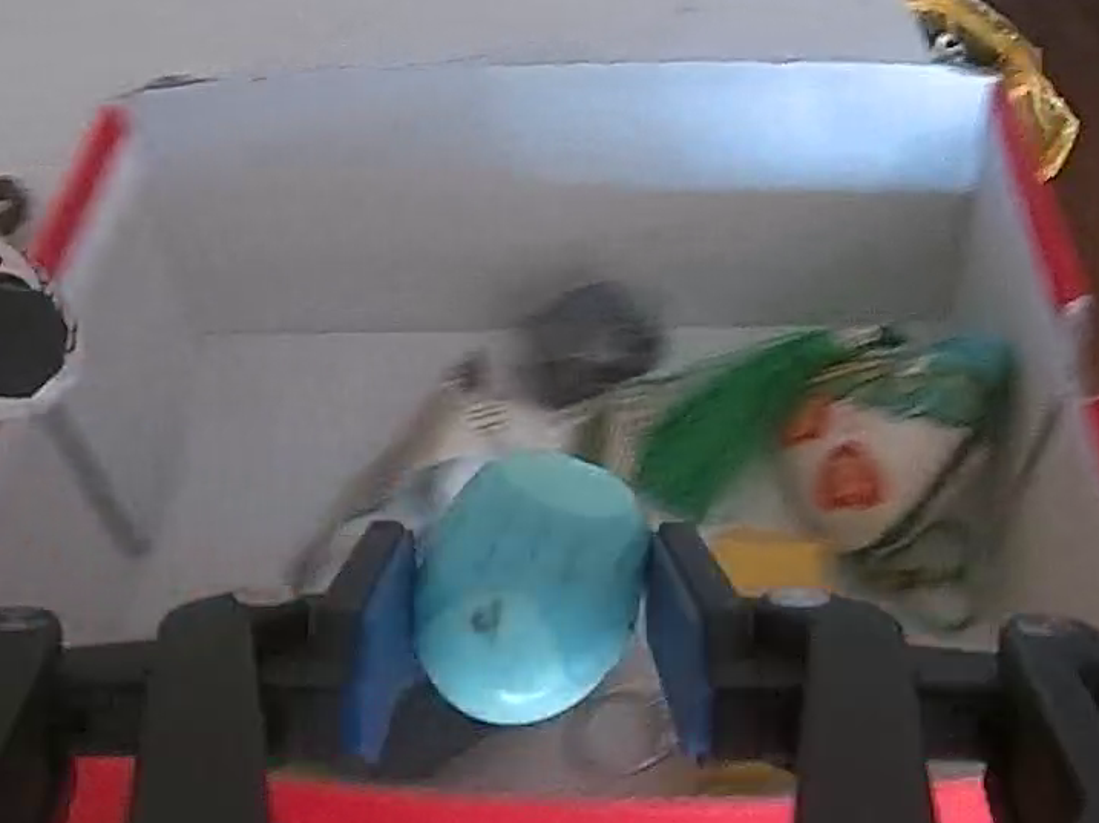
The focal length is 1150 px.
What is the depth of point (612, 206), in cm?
36.9
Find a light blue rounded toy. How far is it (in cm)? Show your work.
Position in the image: (531, 581)
Edges: (510, 725), (547, 454)
Size in pixels = √((547 - 510)² + (725 - 454)²) = 274 px
Real size ≈ 3.5 cm
Distance from the camera = focal length × real size / size in pixels = 1150 × 3.5 / 274 = 14.7 cm
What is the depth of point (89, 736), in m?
0.087
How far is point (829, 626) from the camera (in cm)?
9.3
